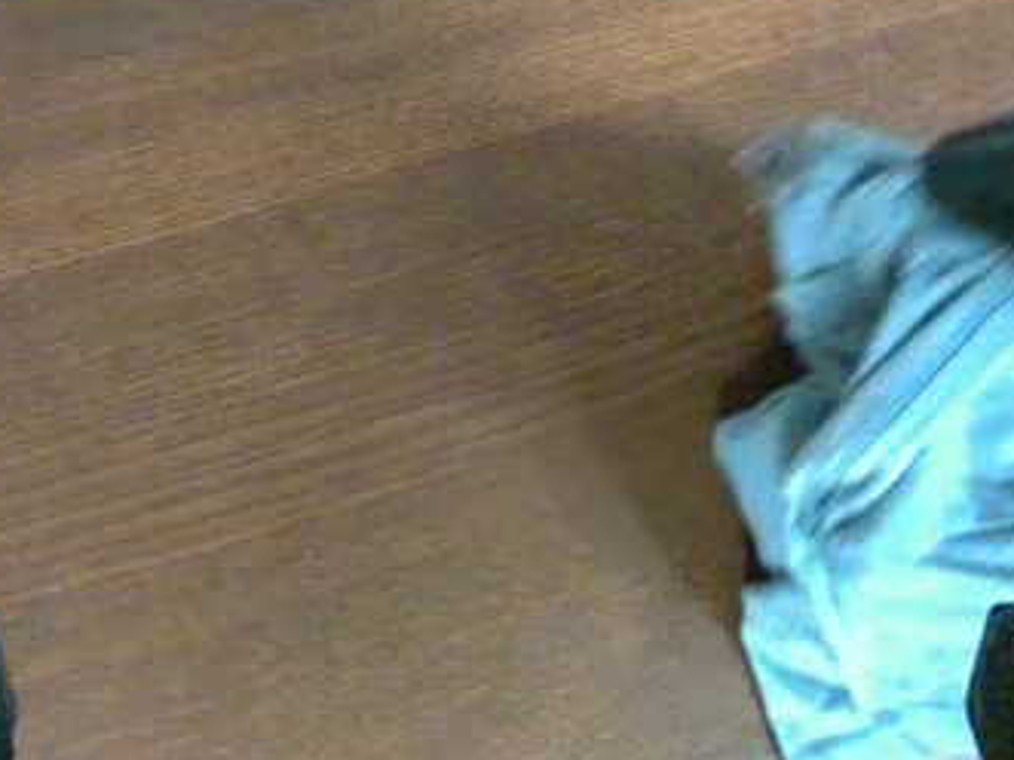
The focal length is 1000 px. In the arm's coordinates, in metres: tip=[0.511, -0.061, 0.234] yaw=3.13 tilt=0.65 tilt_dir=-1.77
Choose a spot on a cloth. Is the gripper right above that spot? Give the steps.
Cloth: pixel (975, 467)
Spot straight below the gripper: (389, 543)
Gap right in the picture ≈ 0.177 m
Gap up in the picture ≈ 0.026 m
Picture right, in the arm's axes = (cos(yaw), sin(yaw)) = (cos(3.13), sin(3.13)) = (-1.000, 0.012)
Picture up, in the arm's axes = (-sin(yaw), cos(yaw)) = (-0.012, -1.000)
Move = gap right * picture right + gap up * picture up = 0.177 * (-1.000, 0.012) + 0.026 * (-0.012, -1.000) = (-0.177, -0.024) m
New position = tip + move = (0.511, -0.061) + (-0.177, -0.024) = (0.334, -0.085) m
Distance to move = sqrt((-0.177)^2 + (-0.024)^2) = 0.179 m
Lined up (within 0.02 m)? 0.179 >= 0.02, so no
